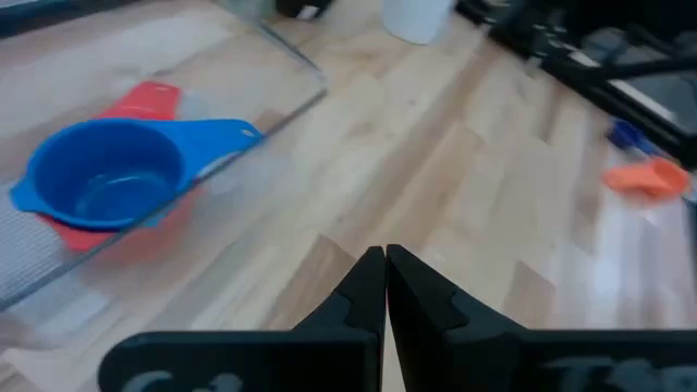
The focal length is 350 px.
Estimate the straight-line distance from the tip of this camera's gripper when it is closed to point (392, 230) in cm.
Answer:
21.7

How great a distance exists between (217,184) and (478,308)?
0.264 m

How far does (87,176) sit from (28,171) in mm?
43

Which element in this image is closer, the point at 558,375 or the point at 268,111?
the point at 558,375

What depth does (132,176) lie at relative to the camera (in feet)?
0.848

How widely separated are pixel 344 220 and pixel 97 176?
18.8 centimetres

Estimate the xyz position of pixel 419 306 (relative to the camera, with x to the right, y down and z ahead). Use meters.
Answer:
(0.014, 0.021, 0.070)

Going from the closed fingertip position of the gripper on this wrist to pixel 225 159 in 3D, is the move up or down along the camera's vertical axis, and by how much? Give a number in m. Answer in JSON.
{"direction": "up", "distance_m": 0.047}

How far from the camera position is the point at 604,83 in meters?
0.630

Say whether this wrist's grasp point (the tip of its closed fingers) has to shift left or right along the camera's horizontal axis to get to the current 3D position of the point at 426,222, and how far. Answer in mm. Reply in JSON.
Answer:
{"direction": "right", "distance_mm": 63}

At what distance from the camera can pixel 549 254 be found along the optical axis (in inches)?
14.87

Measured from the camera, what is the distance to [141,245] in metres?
0.245

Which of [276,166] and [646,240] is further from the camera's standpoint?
[646,240]

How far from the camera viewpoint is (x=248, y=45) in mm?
399

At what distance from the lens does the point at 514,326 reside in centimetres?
6.0

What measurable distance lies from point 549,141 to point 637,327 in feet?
0.857

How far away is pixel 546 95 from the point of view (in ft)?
1.906

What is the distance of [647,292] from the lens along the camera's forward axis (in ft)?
1.300

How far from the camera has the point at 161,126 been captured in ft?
0.760

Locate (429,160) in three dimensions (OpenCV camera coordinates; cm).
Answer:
(8.7, -4.4, 39.5)

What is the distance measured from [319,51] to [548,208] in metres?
0.337

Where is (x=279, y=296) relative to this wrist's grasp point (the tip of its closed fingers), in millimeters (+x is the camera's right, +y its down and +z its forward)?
(-63, 52, 148)

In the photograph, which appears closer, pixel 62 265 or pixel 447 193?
pixel 62 265

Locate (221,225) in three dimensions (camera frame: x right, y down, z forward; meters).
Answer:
(-0.101, 0.020, 0.273)

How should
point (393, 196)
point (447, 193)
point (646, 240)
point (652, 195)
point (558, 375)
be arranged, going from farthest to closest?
1. point (652, 195)
2. point (646, 240)
3. point (447, 193)
4. point (393, 196)
5. point (558, 375)

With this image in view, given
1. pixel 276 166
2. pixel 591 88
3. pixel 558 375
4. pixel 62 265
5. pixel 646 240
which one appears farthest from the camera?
pixel 591 88

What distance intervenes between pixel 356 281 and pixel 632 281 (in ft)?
1.503
